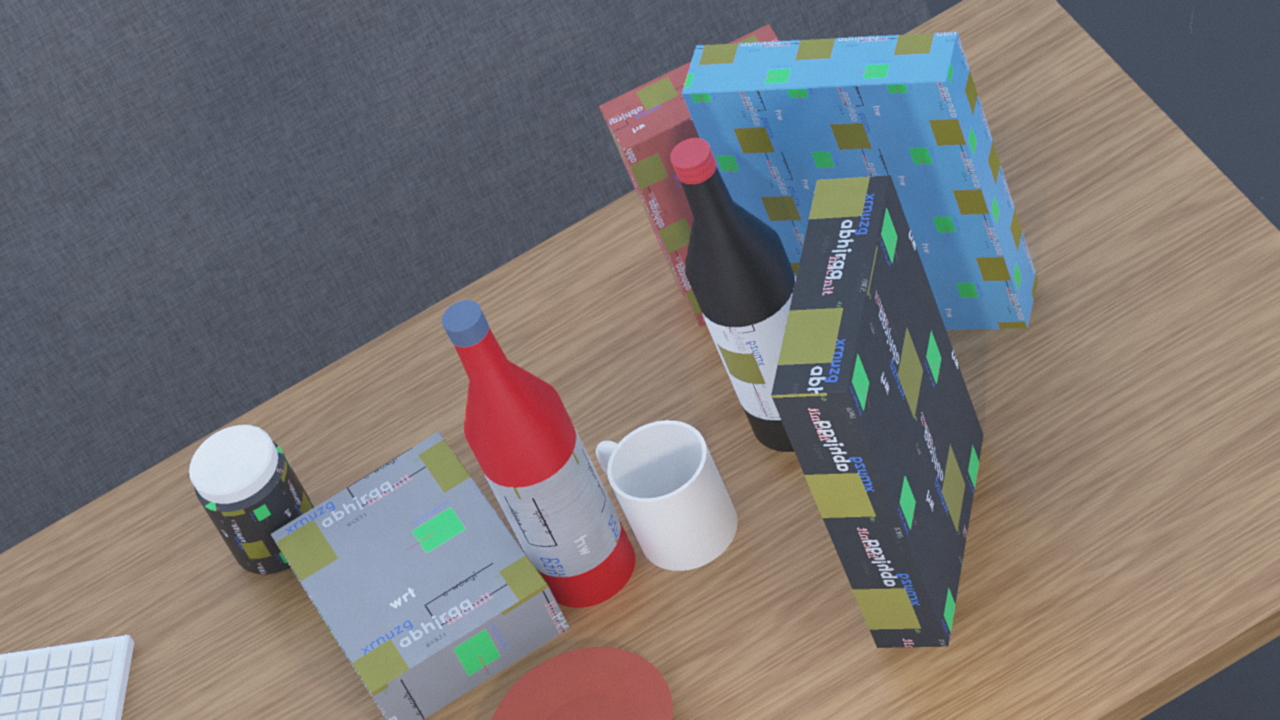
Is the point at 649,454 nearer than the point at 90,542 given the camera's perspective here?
Yes

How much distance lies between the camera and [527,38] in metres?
3.334

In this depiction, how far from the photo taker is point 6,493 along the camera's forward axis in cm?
339.4

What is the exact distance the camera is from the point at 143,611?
288.0 cm

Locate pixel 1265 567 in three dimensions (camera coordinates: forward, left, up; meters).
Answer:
(2.578, -0.451, -0.150)

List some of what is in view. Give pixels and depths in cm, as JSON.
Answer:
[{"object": "mug", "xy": [671, 494], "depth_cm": 267.7}, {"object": "bottle", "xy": [737, 286], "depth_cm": 264.8}]

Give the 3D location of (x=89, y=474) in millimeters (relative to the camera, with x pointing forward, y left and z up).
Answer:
(3424, 527, -110)

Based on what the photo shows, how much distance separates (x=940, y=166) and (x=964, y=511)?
0.848 ft

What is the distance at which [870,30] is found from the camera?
11.521ft

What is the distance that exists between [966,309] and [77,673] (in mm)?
758

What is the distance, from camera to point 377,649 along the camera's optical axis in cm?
270.1

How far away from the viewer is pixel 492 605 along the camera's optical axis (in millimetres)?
2695

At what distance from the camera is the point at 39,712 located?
282.3 centimetres

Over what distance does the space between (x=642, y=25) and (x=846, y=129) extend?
75.0 cm

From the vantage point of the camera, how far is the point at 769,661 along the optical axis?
2657 millimetres

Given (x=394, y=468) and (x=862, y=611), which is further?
(x=394, y=468)

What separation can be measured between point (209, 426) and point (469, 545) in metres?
0.769

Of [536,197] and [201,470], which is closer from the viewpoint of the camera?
[201,470]
